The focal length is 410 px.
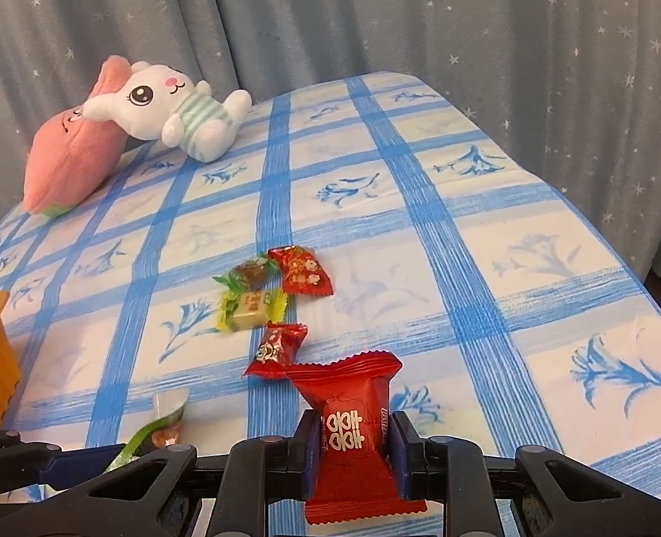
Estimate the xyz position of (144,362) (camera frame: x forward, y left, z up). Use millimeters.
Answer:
(256, 125, -60)

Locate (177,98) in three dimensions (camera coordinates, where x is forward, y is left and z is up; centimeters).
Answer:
(44.3, 17.9, 20.3)

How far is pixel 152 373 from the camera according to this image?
0.247 metres

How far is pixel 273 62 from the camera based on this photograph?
0.651m

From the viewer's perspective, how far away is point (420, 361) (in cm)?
21.0

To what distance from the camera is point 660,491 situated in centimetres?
12.0

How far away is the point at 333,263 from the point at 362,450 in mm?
177

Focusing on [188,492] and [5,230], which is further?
[5,230]

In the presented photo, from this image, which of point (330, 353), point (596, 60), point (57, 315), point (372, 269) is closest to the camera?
point (330, 353)

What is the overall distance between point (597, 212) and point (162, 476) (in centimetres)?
114.6

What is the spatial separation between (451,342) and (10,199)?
95.3 cm

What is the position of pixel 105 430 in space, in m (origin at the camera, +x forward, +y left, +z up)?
(0.220, 0.142, -0.095)

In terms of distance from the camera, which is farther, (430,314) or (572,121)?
(572,121)

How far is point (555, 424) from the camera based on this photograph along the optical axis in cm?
16.3

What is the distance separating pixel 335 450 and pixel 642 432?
0.476 feet

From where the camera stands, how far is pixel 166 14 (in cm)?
54.8

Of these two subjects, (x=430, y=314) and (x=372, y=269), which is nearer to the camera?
(x=430, y=314)

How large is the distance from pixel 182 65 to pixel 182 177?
0.273 metres

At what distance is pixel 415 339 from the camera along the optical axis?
0.728ft

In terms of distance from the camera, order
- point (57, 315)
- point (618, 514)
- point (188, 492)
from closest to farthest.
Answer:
point (618, 514), point (188, 492), point (57, 315)

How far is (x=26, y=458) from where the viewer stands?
0.477ft

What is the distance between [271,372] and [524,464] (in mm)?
155

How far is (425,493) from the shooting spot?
0.088m
